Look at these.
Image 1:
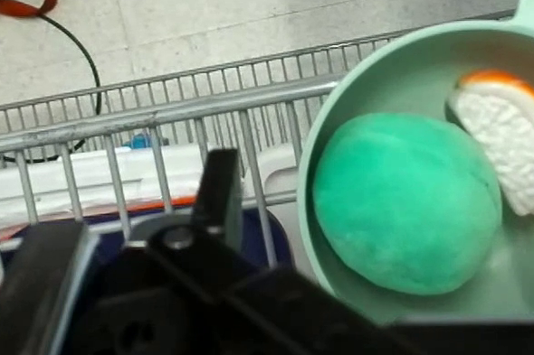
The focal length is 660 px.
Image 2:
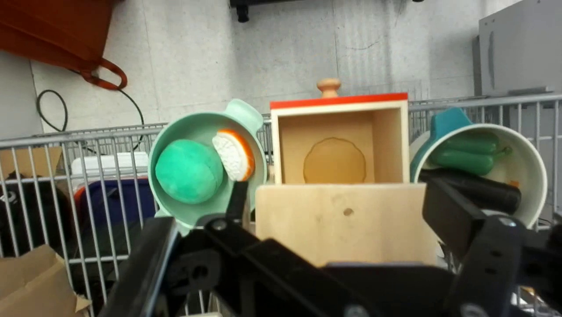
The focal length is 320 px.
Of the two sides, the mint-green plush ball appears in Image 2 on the left.
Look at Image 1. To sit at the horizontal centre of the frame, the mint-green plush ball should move left.
